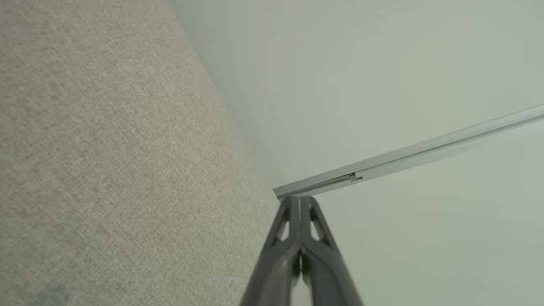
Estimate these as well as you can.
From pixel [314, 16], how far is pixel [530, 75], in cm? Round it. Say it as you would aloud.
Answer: Forty-eight centimetres.
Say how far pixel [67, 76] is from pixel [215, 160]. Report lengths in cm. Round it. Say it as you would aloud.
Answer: Sixteen centimetres.
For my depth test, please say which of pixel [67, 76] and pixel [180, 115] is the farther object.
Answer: Pixel [180, 115].
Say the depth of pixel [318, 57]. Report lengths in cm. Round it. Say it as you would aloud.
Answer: Sixty-one centimetres.
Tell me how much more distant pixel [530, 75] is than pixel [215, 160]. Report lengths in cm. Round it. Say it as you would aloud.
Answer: Twenty-one centimetres.
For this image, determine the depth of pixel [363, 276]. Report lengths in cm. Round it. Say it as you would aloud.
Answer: Ninety-two centimetres.
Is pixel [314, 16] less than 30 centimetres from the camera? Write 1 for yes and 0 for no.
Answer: 0
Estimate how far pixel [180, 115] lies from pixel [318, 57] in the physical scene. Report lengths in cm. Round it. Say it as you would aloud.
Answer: Forty-one centimetres.
